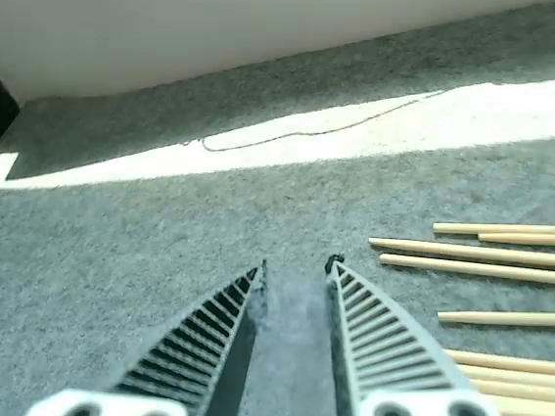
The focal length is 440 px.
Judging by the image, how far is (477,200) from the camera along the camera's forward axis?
10.38 inches

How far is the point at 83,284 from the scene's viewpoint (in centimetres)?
32.4

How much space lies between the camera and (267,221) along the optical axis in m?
0.307

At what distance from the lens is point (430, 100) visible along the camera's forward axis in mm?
342

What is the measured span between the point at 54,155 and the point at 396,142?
358 mm

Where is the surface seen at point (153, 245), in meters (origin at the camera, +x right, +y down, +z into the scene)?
(-0.092, 0.028, 0.329)

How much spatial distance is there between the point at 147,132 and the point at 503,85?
1.060 ft

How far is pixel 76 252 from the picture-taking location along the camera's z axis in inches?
13.87

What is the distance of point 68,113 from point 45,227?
0.662 ft

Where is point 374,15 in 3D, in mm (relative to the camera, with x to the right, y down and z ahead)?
(93, -186, 424)

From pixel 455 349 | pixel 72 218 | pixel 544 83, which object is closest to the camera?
pixel 455 349

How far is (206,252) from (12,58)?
40.6cm

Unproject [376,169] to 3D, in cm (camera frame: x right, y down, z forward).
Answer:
(6.9, -2.7, 30.8)

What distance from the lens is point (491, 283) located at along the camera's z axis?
0.226m

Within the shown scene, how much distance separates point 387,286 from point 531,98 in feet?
0.593

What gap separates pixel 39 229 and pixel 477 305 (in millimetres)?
352

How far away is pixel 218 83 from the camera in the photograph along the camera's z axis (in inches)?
18.53

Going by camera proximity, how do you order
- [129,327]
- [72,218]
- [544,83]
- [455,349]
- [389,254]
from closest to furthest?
1. [455,349]
2. [389,254]
3. [129,327]
4. [544,83]
5. [72,218]

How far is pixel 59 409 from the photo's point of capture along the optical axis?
7.5 cm

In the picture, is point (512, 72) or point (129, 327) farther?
point (512, 72)

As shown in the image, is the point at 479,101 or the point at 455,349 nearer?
the point at 455,349

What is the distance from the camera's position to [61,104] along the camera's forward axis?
1.819ft

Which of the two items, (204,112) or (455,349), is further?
(204,112)
